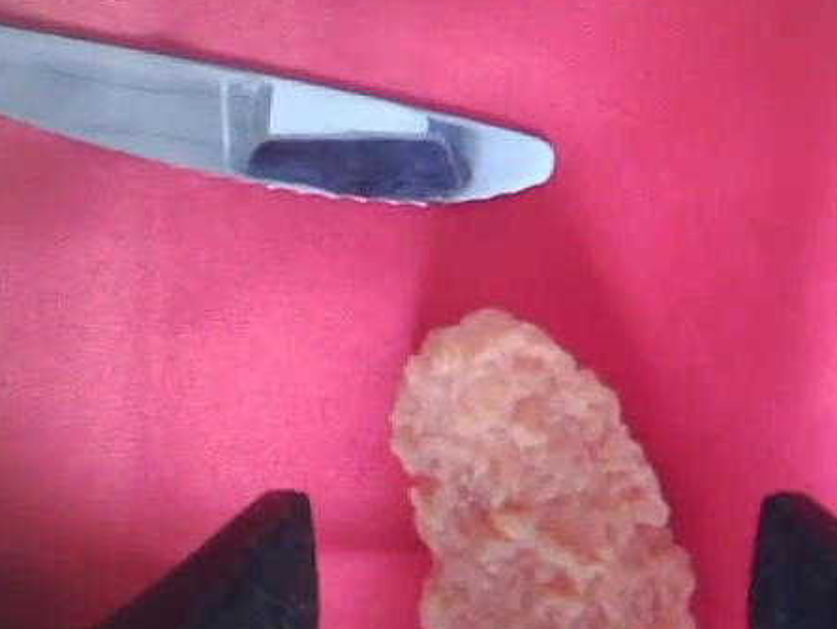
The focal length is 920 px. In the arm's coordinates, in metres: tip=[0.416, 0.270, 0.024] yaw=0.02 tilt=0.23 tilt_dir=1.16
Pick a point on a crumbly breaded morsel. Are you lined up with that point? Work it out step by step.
Crumbly breaded morsel: at (537, 515)
Spot straight below the gripper: (530, 519)
Error right in the image ≈ 0.001 m
Error up in the image ≈ 0.001 m
Image right, in the arm's axes = (cos(yaw), sin(yaw)) = (cos(0.02), sin(0.02)) = (1.000, 0.020)
Image up, in the arm's axes = (-sin(yaw), cos(yaw)) = (-0.020, 1.000)
Move = error right * image right + error up * image up = 0.001 * (1.000, 0.020) + 0.001 * (-0.020, 1.000) = (0.001, 0.001) m
Target = tip + move = (0.416, 0.270) + (0.001, 0.001) = (0.417, 0.271) m
Distance to move = sqrt(0.001^2 + 0.001^2) = 0.001 m
Lined up (within 0.02 m)? 0.001 < 0.02, so yes
